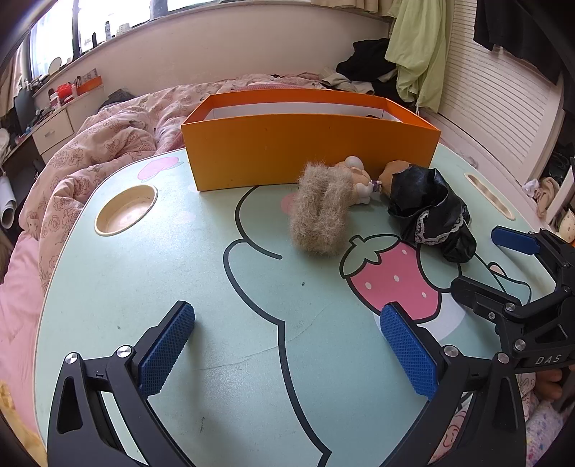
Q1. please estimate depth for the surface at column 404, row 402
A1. 0.075 m

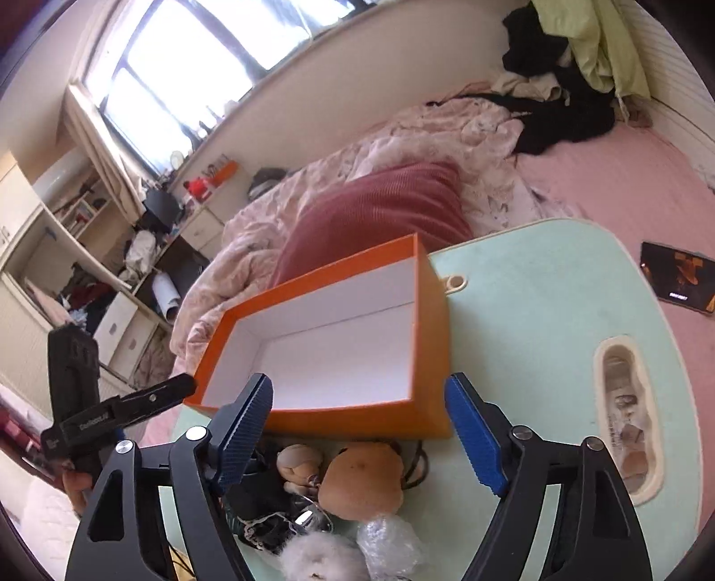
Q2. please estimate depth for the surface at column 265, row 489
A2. 0.167 m

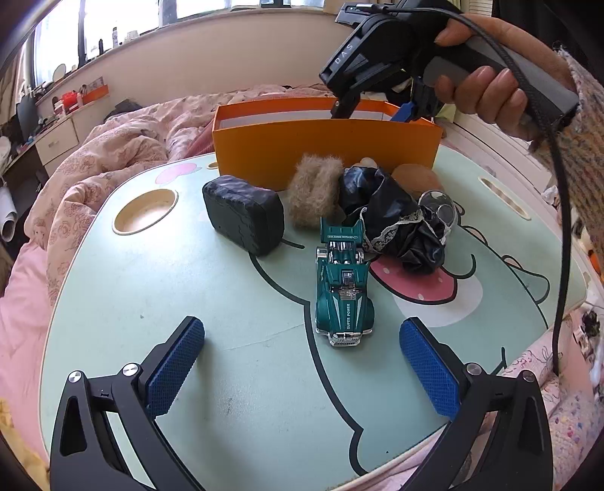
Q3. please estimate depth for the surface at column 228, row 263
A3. 0.142 m

